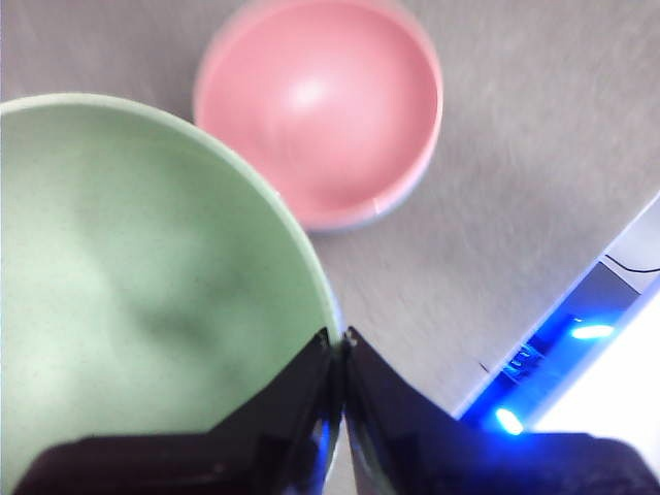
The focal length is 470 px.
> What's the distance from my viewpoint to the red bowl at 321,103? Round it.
36 cm
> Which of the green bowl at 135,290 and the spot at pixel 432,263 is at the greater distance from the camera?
the spot at pixel 432,263
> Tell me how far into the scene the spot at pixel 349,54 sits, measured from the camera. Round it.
34 cm
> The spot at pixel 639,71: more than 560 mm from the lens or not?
nope
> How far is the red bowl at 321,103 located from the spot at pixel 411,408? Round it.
31 cm
